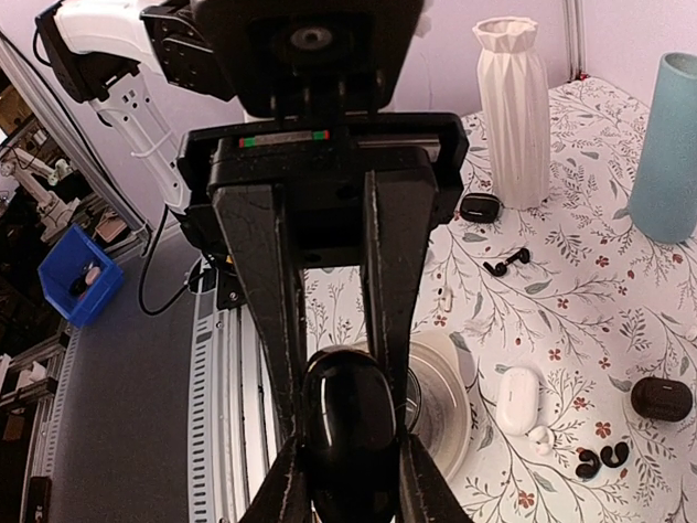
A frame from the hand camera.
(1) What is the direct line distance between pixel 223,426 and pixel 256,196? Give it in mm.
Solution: about 394 millimeters
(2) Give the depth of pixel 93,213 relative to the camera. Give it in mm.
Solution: about 1034 millimeters
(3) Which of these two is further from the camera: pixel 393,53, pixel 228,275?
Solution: pixel 228,275
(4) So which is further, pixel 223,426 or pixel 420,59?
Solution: pixel 420,59
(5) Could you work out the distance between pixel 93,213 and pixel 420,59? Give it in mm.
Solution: about 1078 millimeters
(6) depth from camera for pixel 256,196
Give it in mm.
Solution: about 105 millimeters
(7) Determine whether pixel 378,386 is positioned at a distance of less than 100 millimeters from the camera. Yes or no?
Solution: yes
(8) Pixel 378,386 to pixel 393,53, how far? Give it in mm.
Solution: about 72 millimeters
